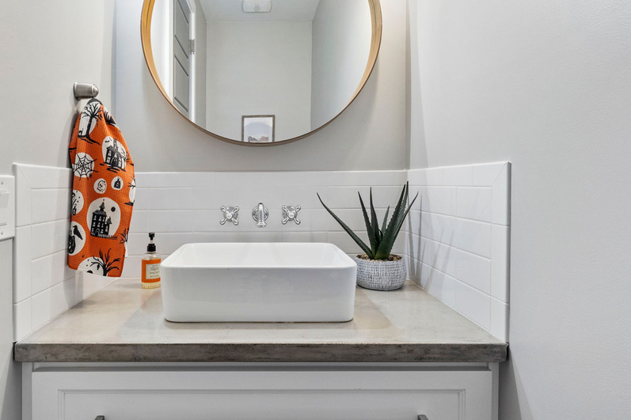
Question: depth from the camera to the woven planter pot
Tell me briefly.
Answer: Looks like 1.29 m.

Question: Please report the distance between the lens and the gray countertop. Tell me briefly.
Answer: 0.96 m.

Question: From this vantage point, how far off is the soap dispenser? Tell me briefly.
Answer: The soap dispenser sits about 1.35 m away.

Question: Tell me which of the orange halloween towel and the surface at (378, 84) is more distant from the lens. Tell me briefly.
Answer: The surface at (378, 84) sits farther back.

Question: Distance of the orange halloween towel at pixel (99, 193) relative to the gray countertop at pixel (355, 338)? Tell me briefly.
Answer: About 0.66 m apart.

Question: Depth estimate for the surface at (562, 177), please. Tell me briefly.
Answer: 0.81 m, roughly.

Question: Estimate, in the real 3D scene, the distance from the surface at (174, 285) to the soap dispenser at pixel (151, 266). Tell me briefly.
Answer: roughly 0.36 m

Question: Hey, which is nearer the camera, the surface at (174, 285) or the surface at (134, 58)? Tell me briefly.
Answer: the surface at (174, 285)

